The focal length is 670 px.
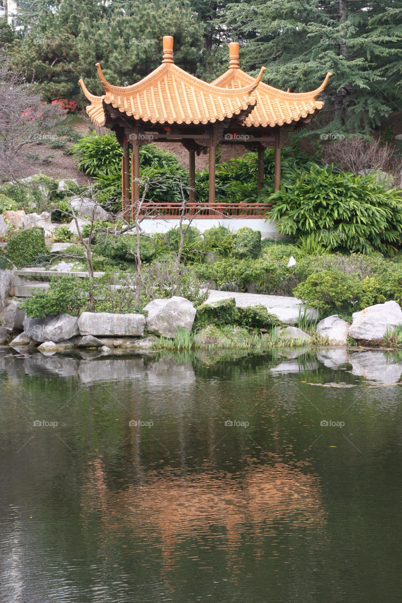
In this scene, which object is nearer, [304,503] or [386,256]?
[304,503]

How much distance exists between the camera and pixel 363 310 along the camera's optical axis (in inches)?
511

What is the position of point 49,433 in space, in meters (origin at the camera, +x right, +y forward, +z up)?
(-1.66, 7.36, -1.45)

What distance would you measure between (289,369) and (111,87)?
1131 cm

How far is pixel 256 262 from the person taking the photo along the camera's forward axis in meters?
15.2

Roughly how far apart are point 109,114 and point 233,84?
4.78m

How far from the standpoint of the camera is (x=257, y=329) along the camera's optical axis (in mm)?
13132

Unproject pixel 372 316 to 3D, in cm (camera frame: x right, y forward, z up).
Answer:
(327, 1276, -29)

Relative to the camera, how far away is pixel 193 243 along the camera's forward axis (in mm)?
17435

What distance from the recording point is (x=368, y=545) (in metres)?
4.73

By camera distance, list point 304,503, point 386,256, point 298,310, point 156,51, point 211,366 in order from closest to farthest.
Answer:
point 304,503, point 211,366, point 298,310, point 386,256, point 156,51

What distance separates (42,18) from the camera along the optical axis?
34543 mm

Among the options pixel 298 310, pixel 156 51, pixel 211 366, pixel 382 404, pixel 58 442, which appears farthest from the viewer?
pixel 156 51

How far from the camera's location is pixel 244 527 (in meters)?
5.05

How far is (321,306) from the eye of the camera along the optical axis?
43.9ft

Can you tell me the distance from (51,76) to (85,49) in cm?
342

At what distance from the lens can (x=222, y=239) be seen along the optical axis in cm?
1804

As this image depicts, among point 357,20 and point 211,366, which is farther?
point 357,20

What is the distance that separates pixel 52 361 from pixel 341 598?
317 inches

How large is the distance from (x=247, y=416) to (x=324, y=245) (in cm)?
1103

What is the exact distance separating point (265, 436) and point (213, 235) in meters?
11.4

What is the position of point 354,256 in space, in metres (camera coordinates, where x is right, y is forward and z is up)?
(3.37, 14.64, 0.99)

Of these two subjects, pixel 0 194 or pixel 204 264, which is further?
pixel 0 194
